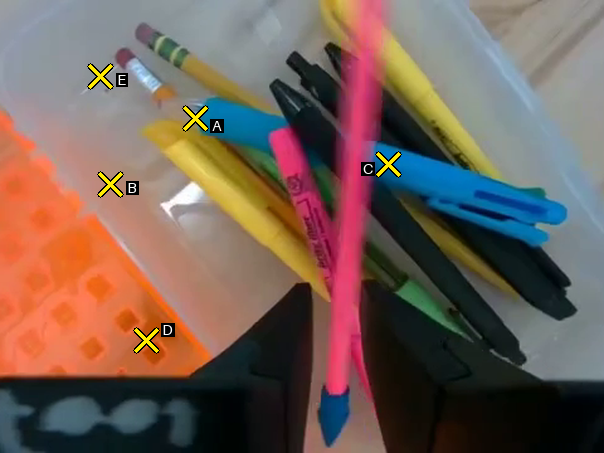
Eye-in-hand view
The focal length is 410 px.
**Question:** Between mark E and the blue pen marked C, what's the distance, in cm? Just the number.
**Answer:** 11.4

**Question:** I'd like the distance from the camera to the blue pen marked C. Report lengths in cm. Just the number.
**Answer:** 13.8

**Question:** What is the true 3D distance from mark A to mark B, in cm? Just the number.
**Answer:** 4.5

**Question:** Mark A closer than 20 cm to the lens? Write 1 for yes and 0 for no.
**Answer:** 1

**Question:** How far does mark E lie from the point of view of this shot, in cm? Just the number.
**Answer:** 15.6

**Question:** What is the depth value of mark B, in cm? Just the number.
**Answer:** 15.7

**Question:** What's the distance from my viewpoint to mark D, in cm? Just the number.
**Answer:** 15.9

